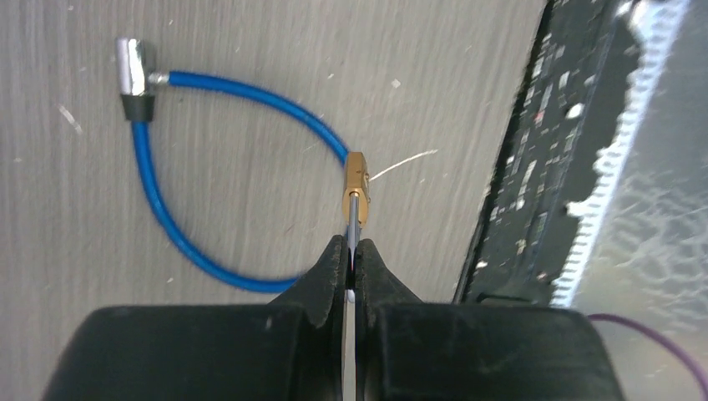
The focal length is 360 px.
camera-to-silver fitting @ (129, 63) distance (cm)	26.4
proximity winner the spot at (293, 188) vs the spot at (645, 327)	spot at (293, 188)
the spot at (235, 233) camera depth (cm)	33.6
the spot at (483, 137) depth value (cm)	34.3
